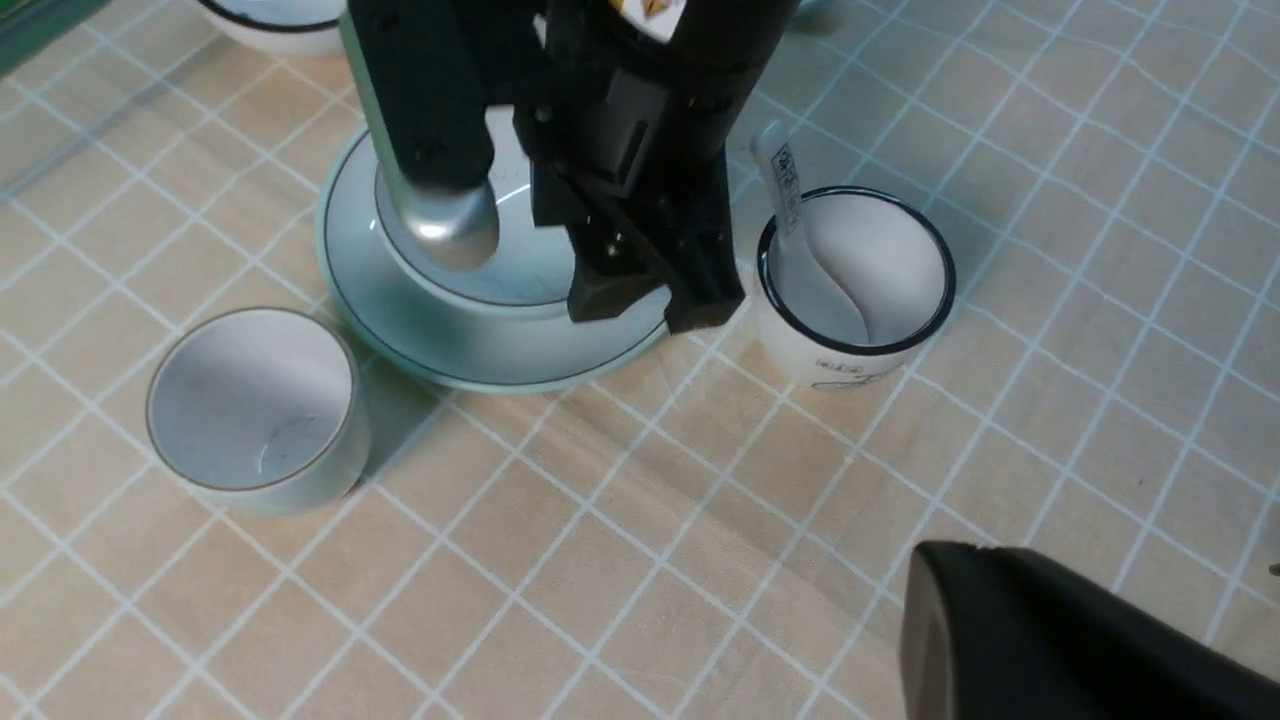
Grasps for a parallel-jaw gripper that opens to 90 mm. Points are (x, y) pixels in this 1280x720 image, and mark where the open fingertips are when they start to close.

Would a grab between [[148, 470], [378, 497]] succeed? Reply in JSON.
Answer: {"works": true}

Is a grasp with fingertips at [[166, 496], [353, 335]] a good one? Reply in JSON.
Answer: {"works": true}

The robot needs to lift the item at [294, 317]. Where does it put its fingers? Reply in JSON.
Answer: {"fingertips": [[215, 533], [397, 395]]}

